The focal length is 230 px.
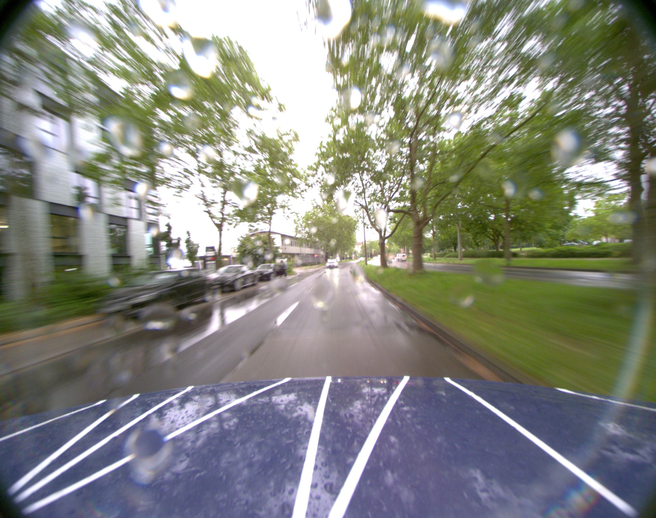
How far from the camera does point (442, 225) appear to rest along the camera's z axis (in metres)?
36.4

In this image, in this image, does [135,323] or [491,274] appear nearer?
[135,323]

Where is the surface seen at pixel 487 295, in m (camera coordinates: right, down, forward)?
(6.14, 1.30, 8.91)

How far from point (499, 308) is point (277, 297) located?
8.54m

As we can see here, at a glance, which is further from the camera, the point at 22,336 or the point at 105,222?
the point at 105,222

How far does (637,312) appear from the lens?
368 centimetres

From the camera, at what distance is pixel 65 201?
16.3 metres

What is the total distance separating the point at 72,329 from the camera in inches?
262

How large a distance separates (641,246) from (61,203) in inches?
1064

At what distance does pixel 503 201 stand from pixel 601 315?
1916cm

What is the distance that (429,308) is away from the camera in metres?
7.51

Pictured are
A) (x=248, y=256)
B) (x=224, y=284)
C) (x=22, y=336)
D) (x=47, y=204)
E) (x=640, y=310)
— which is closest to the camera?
(x=640, y=310)

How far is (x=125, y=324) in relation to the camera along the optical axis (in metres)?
6.29

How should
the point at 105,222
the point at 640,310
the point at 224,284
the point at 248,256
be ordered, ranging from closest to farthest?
the point at 640,310 → the point at 224,284 → the point at 105,222 → the point at 248,256

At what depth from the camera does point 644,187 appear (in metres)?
3.60

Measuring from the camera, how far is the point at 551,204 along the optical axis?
822 inches

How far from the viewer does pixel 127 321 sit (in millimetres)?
6236

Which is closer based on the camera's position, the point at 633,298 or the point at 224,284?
the point at 633,298

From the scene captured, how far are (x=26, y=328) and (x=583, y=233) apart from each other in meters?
63.9

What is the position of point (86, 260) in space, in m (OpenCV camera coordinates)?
(-18.41, -0.08, 17.45)

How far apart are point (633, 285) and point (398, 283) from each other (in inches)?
422

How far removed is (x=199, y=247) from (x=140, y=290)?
2026 centimetres

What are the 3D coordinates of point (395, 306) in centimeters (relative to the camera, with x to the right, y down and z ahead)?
(242, 165, 846)
